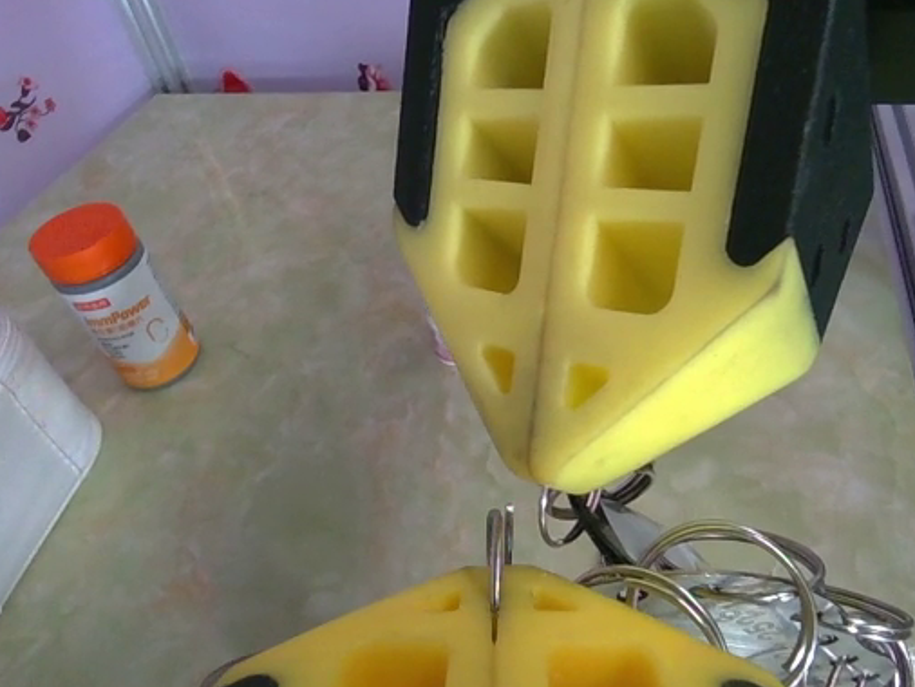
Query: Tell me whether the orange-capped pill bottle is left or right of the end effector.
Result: Left.
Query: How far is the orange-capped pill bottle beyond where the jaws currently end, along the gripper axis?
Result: ~10.9 inches.
